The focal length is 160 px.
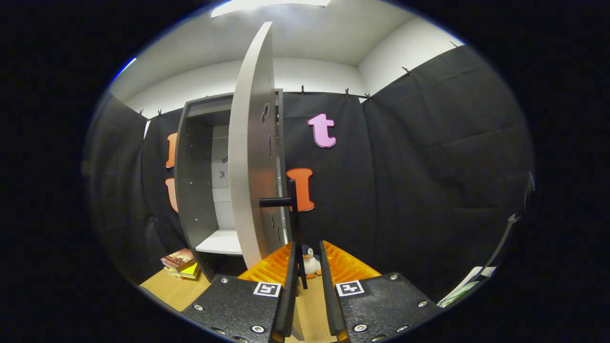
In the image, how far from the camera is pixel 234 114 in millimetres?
109

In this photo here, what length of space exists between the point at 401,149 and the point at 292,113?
0.791 m

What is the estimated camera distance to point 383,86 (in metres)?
1.293

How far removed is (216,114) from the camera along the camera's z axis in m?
0.489

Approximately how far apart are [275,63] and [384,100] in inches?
57.64

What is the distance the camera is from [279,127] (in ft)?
1.681

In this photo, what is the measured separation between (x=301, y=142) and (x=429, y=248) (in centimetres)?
112.9

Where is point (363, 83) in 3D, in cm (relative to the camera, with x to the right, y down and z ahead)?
(71.5, -143.3, 160.7)

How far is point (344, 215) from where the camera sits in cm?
101.6

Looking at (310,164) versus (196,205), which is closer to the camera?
(196,205)

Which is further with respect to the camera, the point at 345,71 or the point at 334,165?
the point at 345,71

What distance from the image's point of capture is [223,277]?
6.2 cm

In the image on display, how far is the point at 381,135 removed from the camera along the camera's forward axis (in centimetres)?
100.3

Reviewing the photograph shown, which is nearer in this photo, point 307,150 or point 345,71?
point 307,150

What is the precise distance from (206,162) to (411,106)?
1.208 metres

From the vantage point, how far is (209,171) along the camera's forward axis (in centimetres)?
66.4

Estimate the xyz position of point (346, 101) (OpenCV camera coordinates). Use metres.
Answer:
(0.302, -0.707, 1.092)

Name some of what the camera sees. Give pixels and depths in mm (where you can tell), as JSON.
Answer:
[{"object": "pale shelf", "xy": [221, 243], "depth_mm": 492}, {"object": "grey shoe cabinet", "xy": [193, 181], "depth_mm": 503}, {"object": "small penguin toy", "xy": [311, 263], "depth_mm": 660}, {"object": "black handle", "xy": [294, 215]}]
